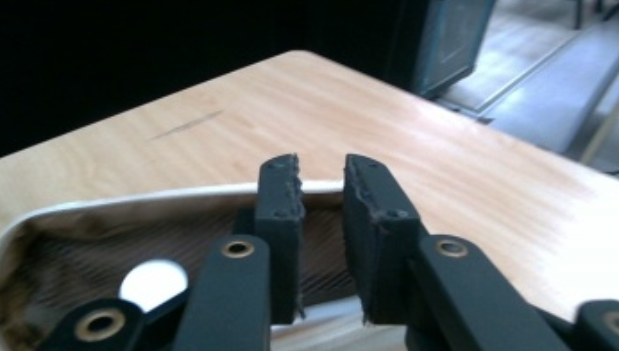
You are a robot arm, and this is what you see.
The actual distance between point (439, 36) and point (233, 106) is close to 128 cm.
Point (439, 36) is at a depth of 150 cm.
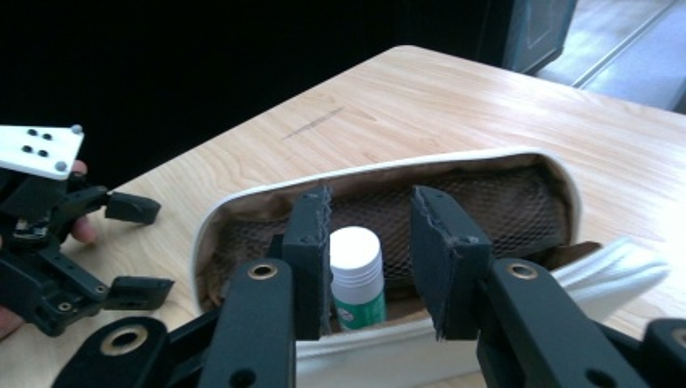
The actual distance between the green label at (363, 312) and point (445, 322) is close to 7 cm.
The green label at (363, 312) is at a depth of 15 cm.
